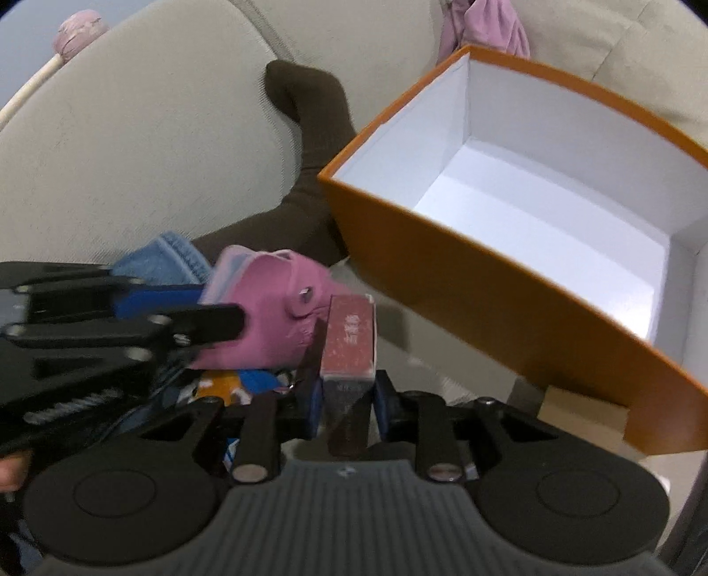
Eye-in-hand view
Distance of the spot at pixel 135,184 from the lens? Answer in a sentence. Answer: The camera sees the spot at pixel 135,184 at a depth of 248 millimeters.
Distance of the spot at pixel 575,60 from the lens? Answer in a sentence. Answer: The camera sees the spot at pixel 575,60 at a depth of 255 millimeters.
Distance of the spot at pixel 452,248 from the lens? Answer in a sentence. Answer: The camera sees the spot at pixel 452,248 at a depth of 149 millimeters.
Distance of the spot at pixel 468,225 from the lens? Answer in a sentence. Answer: The camera sees the spot at pixel 468,225 at a depth of 274 millimeters.
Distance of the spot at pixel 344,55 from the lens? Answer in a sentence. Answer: The camera sees the spot at pixel 344,55 at a depth of 307 millimeters.
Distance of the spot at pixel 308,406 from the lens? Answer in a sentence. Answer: The camera sees the spot at pixel 308,406 at a depth of 94 millimeters.
